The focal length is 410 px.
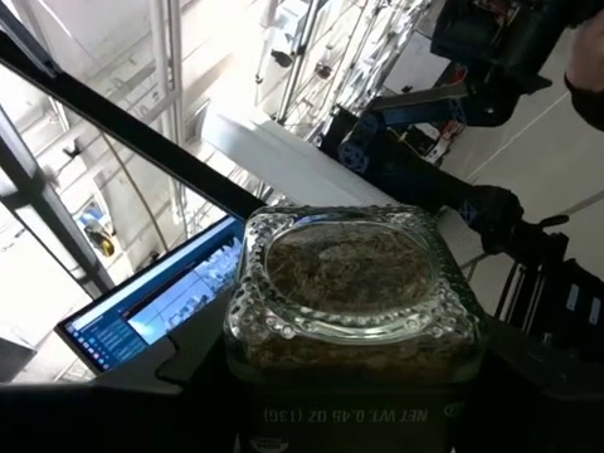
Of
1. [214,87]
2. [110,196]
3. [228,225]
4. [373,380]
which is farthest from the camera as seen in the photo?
[214,87]

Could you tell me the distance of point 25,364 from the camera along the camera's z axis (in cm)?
320.1

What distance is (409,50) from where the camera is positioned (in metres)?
5.02

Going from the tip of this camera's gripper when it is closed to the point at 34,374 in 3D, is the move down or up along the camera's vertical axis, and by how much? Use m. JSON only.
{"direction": "down", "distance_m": 1.204}

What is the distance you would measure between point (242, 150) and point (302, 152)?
2.005 feet

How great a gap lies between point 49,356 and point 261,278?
4080mm

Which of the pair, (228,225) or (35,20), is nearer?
(228,225)

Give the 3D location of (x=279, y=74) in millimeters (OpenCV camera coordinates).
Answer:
(-254, -1720, 4634)

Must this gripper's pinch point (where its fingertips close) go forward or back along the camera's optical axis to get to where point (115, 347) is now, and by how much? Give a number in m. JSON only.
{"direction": "forward", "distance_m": 0.589}

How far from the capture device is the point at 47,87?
0.59 metres

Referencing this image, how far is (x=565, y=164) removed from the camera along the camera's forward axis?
2.71 m

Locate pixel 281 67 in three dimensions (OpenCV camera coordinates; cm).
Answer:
(-23.6, -177.4, 455.2)

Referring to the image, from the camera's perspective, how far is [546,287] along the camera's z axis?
63.5 cm

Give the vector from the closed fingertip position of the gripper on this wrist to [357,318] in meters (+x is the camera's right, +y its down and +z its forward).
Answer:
(0.001, -0.004, -0.038)

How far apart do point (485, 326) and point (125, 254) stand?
13.801ft

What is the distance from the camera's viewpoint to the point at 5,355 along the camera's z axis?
2967 millimetres

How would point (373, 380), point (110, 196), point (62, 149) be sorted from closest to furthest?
point (373, 380) → point (62, 149) → point (110, 196)

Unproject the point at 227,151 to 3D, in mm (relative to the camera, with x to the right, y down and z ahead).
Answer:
(-764, -760, 4144)

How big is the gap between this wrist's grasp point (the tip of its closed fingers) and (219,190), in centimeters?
48.9

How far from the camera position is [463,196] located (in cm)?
70.4

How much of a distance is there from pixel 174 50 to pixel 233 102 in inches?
35.33

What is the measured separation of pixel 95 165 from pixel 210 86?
1305 mm

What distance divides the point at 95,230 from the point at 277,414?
3.83 meters

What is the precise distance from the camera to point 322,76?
4940 millimetres

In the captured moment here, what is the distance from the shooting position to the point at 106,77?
2874 mm

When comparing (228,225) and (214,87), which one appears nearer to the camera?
(228,225)

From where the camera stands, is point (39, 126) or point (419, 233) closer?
point (419, 233)
